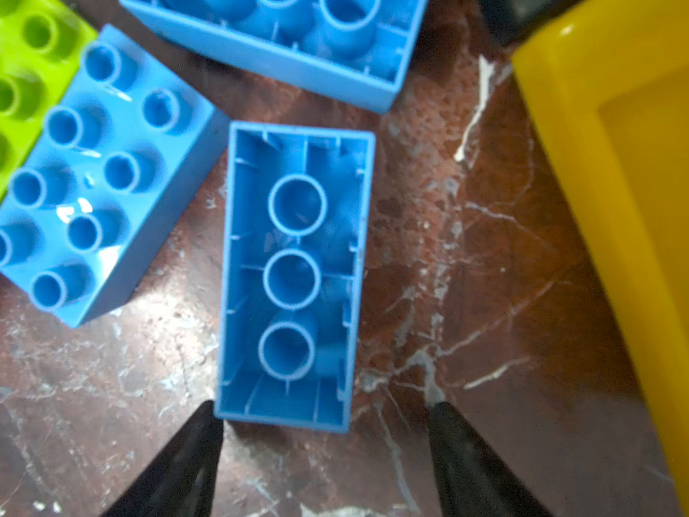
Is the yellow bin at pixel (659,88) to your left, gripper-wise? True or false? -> false
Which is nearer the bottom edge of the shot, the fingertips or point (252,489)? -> point (252,489)
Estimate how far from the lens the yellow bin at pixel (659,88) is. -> roughly 1.9 inches
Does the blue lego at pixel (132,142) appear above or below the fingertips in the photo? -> above
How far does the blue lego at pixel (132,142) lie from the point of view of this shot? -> roughly 3.1 inches
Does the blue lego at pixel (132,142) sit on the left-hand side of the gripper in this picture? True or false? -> true
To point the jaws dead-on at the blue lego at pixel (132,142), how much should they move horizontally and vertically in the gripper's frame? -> left 1.8 inches, then up 2.8 inches
